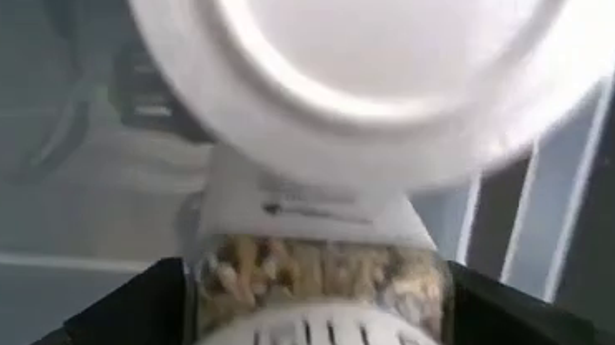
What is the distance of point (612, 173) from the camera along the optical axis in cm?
17.4

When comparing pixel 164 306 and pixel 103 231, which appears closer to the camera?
pixel 164 306

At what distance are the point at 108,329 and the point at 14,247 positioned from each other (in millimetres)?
122

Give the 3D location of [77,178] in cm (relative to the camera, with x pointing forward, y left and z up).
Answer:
(16.3, 7.3, -0.2)

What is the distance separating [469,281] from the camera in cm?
9.6

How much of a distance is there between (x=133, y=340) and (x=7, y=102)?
11.3 cm

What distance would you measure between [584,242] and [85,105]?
0.164m

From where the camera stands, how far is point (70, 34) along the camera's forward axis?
148 mm

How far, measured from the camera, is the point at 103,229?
0.170 metres

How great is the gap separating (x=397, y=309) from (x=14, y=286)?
13.8cm

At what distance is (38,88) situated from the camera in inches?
6.01

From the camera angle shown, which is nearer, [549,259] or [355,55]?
[355,55]

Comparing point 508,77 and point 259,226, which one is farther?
point 259,226

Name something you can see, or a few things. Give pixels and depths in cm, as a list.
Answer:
- white-lidded jar [320, 279]: 7.8 cm

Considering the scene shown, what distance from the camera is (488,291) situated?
0.300 ft

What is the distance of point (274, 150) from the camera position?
0.047 m

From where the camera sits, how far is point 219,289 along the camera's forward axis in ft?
0.258

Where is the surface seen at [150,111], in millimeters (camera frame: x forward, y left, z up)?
(158, 47, 18)
